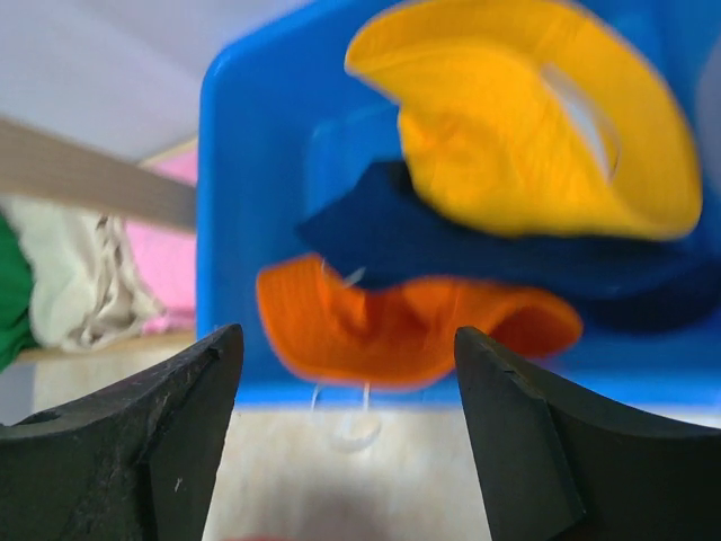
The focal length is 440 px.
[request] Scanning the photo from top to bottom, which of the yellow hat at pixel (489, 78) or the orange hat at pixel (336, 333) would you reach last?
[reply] the orange hat
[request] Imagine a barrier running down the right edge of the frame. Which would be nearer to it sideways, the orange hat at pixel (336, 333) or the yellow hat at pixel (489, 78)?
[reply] the yellow hat
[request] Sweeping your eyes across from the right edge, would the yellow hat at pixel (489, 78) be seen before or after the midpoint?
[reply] before
